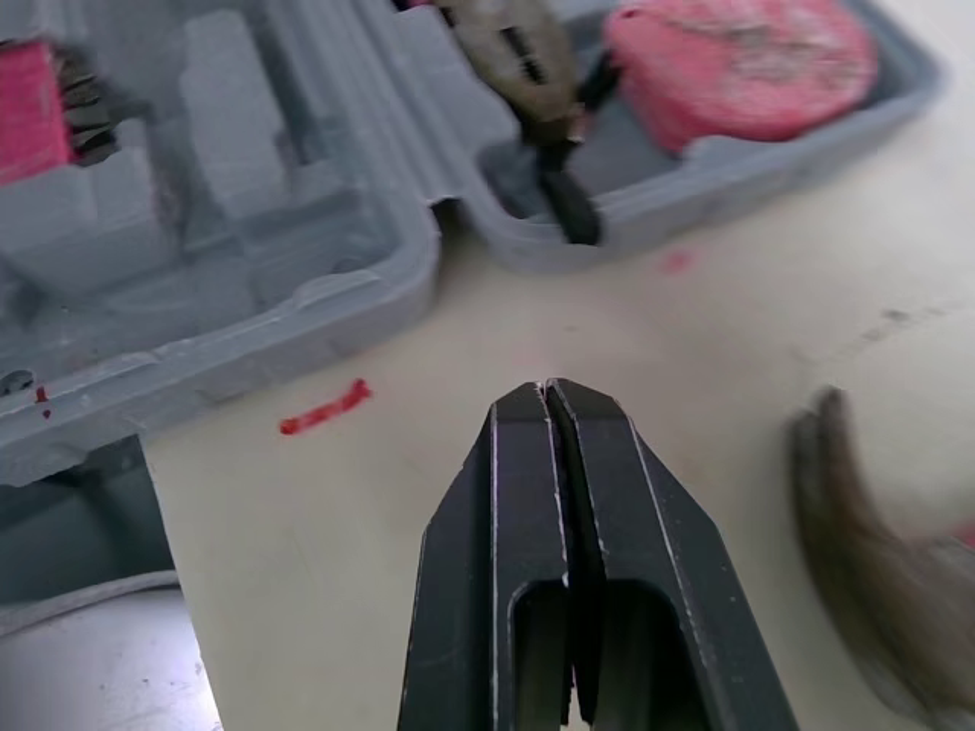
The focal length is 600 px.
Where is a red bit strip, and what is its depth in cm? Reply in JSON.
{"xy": [357, 395], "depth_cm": 12.8}
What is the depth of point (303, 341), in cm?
11.7
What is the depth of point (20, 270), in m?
0.130
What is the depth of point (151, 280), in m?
0.132
